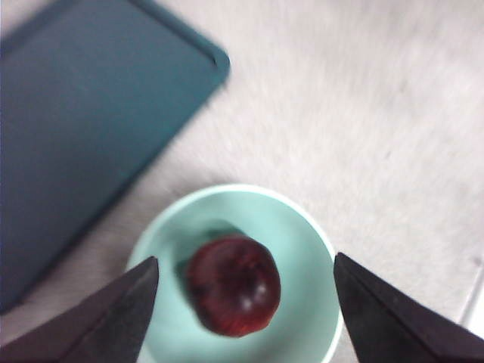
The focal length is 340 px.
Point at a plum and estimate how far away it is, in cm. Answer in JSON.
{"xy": [233, 286], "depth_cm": 18.6}
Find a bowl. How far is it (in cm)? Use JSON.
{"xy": [306, 250], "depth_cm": 22.4}
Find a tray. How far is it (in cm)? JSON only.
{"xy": [82, 122], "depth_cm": 26.7}
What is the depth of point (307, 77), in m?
0.31
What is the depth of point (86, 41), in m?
0.29
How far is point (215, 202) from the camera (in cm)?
22.0
